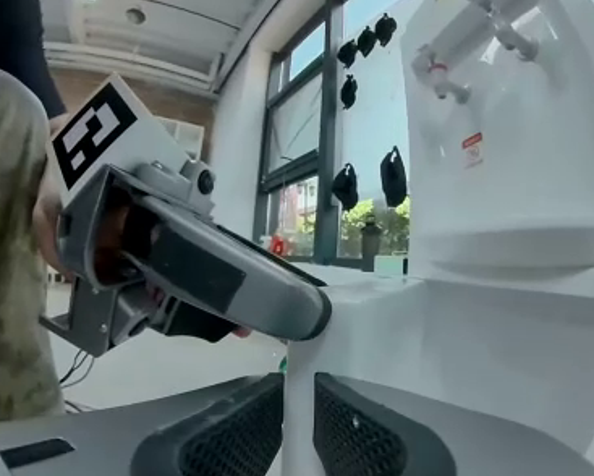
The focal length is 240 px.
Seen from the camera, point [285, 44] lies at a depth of 2.21 meters.
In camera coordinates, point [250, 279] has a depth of 0.09 meters.
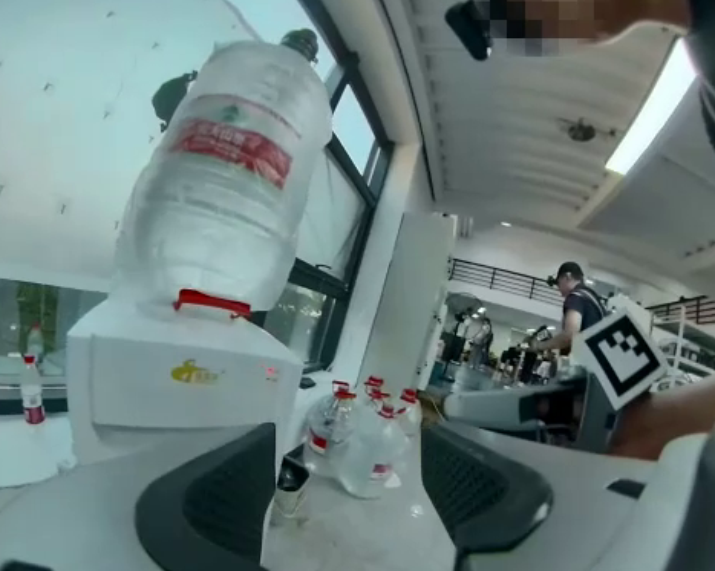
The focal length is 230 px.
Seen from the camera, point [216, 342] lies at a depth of 0.25 meters.
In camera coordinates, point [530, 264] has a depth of 6.65 meters.
